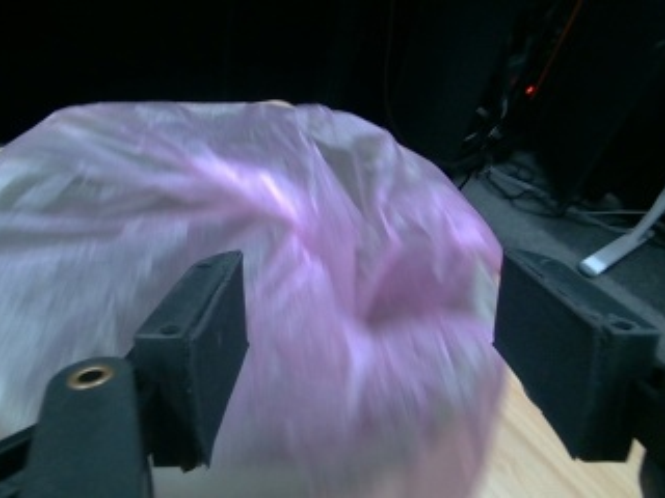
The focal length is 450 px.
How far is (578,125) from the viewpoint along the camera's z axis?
1587 mm

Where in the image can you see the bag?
(294, 303)

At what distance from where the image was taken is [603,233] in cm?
175.9

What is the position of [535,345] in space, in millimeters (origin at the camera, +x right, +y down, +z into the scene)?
(40, 19, 88)

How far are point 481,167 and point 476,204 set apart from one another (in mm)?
237

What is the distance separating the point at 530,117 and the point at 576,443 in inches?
82.37

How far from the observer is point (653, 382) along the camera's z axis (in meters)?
0.068

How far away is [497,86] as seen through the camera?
1.732m

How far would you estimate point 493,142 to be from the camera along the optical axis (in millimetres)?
1885

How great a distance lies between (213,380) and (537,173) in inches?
84.57

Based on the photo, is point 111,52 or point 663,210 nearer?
point 111,52

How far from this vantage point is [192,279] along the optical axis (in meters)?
0.089

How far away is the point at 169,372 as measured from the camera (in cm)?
6.9

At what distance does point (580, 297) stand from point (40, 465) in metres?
0.083

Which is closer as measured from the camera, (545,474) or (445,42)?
(545,474)

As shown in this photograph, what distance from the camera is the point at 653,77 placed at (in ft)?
4.231

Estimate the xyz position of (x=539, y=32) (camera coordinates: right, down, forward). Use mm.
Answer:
(784, -823, 1700)

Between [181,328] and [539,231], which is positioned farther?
[539,231]
